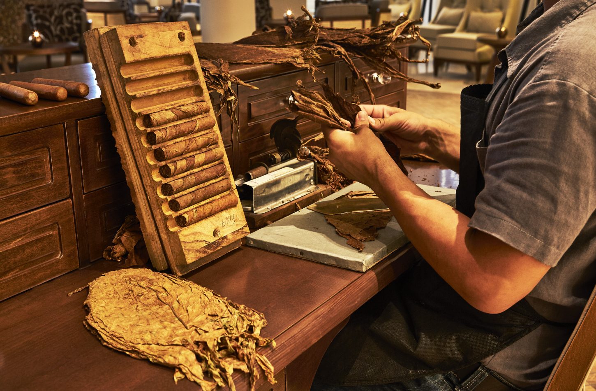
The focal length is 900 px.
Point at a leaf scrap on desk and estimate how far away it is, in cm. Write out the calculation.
Position in the image: (359, 222)
Edges: (327, 222), (392, 216)
Size in the image = √((392 − 327)² + (222 − 216)²) = 65 px
True size ≈ 11.6 cm
Depth = focal length × true size ÷ size in the image = 900 × 11.6 ÷ 65 = 160.6 cm
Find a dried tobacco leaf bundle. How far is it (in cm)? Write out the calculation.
Position in the image: (333, 114)
Edges: (292, 90), (407, 171)
Size in the image = √((407 − 292)² + (171 − 90)²) = 141 px
True size ≈ 24.6 cm
Depth = focal length × true size ÷ size in the image = 900 × 24.6 ÷ 141 = 157.0 cm
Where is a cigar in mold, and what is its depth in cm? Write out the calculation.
Position in the image: (180, 130)
Edges: (147, 139), (214, 120)
Size in the image = √((214 − 147)² + (139 − 120)²) = 70 px
True size ≈ 11.4 cm
Depth = focal length × true size ÷ size in the image = 900 × 11.4 ÷ 70 = 146.6 cm
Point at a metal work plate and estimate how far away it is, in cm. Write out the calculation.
Position in the image: (326, 240)
Edges: (250, 245), (453, 204)
Size in the image = √((453 − 250)² + (245 − 204)²) = 207 px
True size ≈ 36.0 cm
Depth = focal length × true size ÷ size in the image = 900 × 36.0 ÷ 207 = 156.5 cm
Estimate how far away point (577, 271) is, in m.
1.365
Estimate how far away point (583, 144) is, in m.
1.216
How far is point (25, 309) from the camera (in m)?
1.380
